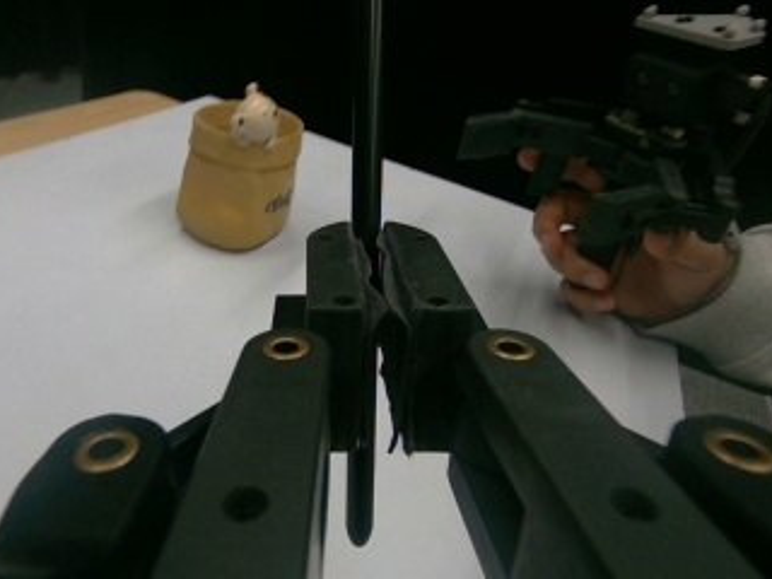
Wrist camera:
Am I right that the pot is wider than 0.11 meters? No
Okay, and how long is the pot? Measured along its longest side, the pot is about 0.105 meters.
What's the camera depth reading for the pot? The estimated depth of the pot from the camera is 0.329 meters.
